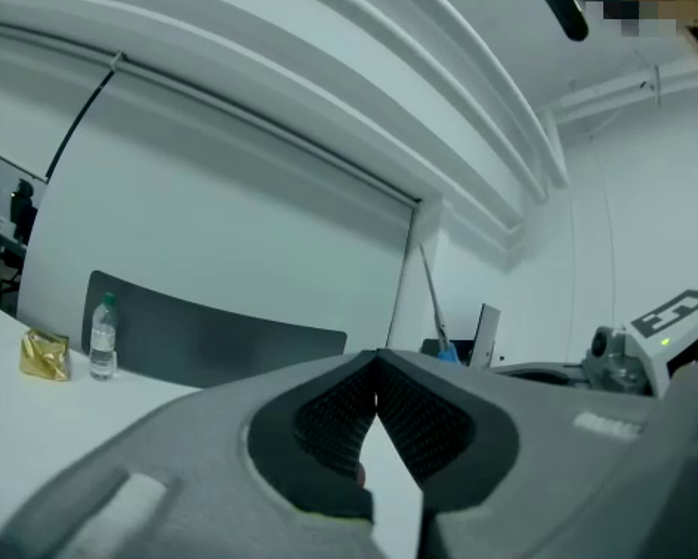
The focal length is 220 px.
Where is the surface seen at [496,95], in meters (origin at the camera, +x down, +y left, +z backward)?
(-0.752, -0.598, -0.605)

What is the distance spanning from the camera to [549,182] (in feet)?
4.13

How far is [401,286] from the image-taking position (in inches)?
50.21

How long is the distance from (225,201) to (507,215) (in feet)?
6.54

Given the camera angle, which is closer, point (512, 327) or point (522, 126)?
point (522, 126)

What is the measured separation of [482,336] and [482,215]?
3.039ft

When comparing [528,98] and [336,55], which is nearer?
[336,55]

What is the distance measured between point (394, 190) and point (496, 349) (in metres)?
1.56

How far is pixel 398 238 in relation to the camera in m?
1.27

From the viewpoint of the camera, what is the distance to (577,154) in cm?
120.1

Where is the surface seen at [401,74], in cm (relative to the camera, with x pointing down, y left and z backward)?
(-104.3, -24.2, -82.9)

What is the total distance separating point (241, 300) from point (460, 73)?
6.416 ft

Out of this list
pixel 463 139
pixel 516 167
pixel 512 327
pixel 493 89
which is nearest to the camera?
pixel 493 89

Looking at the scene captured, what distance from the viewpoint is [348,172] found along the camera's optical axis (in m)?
1.07

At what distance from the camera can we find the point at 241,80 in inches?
25.29

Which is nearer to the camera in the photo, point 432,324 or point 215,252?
point 215,252

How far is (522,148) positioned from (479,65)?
1.44 meters

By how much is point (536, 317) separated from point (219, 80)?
247.4cm

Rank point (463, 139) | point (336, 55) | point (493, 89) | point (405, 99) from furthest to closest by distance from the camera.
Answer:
point (463, 139), point (405, 99), point (336, 55), point (493, 89)

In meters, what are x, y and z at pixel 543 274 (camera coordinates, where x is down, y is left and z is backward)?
(0.015, -1.578, -1.435)

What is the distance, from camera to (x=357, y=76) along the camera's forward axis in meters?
0.73

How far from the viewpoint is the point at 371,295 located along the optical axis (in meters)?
1.20

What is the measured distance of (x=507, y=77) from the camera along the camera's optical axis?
1.692 feet
